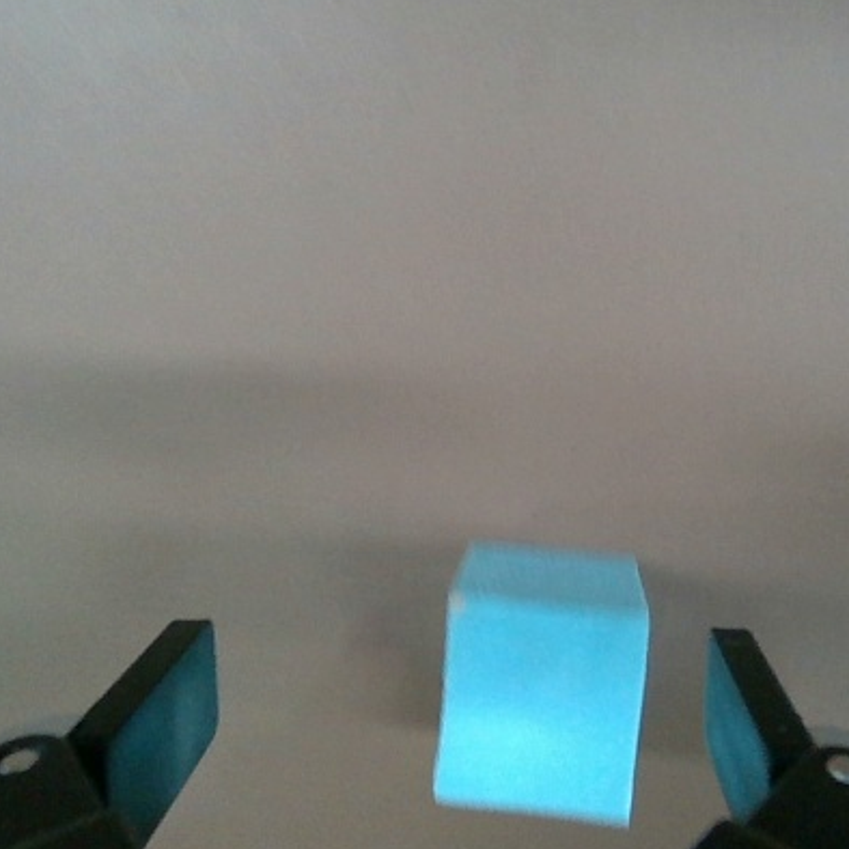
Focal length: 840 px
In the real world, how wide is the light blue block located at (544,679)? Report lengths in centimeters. 5.6 centimeters
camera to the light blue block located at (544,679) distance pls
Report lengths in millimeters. 233 millimeters
